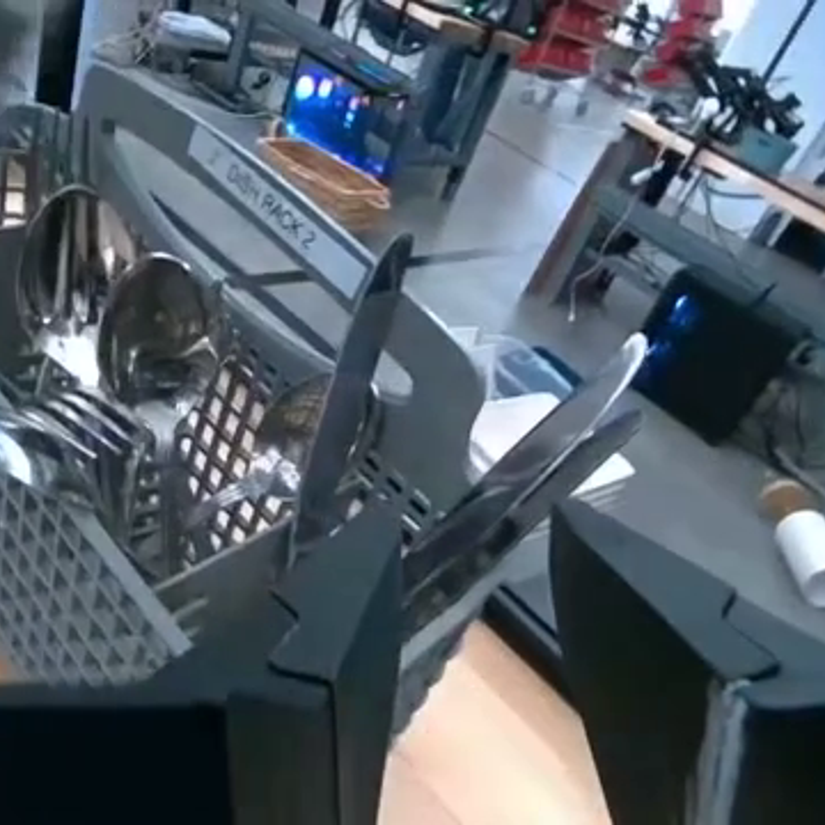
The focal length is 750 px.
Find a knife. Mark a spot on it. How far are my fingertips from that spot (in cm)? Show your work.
Where the fingertips would meet: at (481, 534), depth ≈ 10.9 cm
Knife: at (351, 386), depth ≈ 23.4 cm
Ahead = object depth - fingertip depth = 23.4 - 10.9 = 12.5 cm
Right of the fingertips ≈ -2.9 cm
Down from the fingertips ≈ -2.5 cm
Straight-line distance = sqrt(ahead^2 + right^2 + down^2) = sqrt(12.5^2 + (-2.9)^2 + (-2.5)^2) = 13.1 cm
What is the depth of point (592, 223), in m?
2.98
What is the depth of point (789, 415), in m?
2.88
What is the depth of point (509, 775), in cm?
35.0
